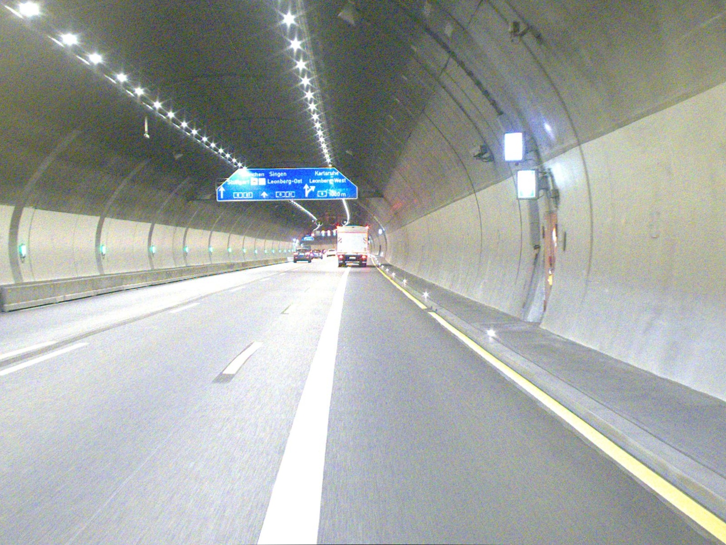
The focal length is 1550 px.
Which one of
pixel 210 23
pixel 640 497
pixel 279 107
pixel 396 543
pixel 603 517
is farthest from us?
pixel 279 107

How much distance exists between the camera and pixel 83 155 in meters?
63.7

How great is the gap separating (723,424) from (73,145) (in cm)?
5009

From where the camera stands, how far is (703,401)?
14.7 metres

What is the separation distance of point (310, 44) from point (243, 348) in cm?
2366

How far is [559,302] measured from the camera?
1165 inches

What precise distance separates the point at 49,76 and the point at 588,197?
26801mm

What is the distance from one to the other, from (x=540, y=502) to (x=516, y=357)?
11.9 m

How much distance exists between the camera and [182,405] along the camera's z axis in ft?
49.2

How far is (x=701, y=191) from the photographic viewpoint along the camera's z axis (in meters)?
17.1

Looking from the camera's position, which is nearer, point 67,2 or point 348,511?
point 348,511

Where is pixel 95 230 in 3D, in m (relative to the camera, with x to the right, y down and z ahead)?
(-13.02, -2.01, 75.74)

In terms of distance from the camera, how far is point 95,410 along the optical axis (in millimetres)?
14319

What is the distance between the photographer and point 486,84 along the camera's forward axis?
3172 cm

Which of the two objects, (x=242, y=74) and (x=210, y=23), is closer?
(x=210, y=23)

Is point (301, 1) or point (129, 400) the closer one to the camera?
point (129, 400)

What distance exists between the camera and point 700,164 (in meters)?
17.0

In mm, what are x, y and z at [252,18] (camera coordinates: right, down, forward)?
(-3226, -7320, 45189)

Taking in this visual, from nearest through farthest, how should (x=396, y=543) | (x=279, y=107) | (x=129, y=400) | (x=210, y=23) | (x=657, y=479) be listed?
(x=396, y=543) < (x=657, y=479) < (x=129, y=400) < (x=210, y=23) < (x=279, y=107)

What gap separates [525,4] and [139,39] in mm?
27207

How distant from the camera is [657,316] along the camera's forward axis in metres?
18.8

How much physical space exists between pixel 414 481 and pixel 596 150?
45.7 ft

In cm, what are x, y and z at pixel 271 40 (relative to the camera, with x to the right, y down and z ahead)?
(-290, -732, 4939)
